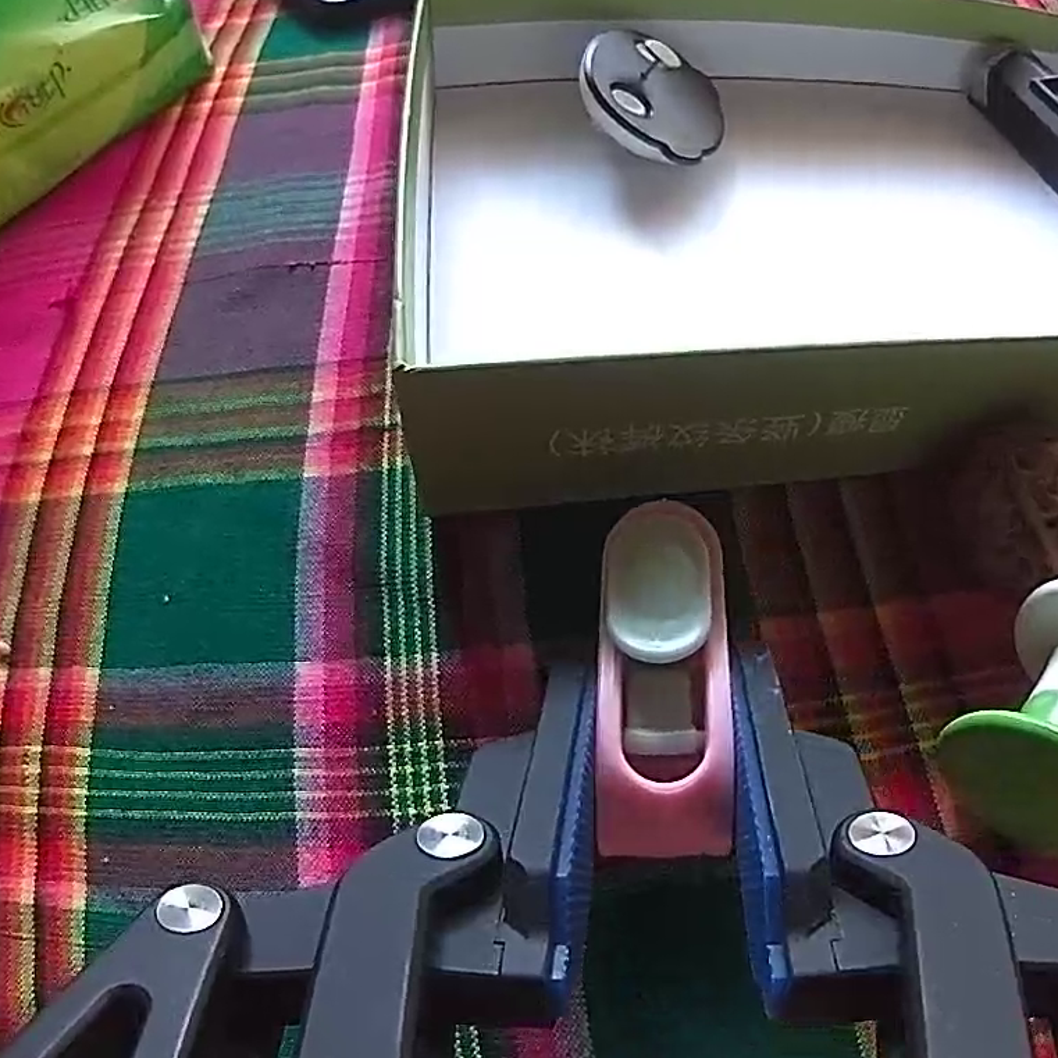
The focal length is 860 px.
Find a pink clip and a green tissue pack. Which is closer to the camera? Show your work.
Pink clip: at (663, 701), depth ≈ 11.1 cm
Green tissue pack: at (70, 36), depth ≈ 17.4 cm
Compare the depths: 11.1 < 17.4
Answer: pink clip
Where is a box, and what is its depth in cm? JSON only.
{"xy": [865, 281], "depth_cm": 18.8}
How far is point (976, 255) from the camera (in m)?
0.199
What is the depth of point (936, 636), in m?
0.139
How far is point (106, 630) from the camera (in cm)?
12.3
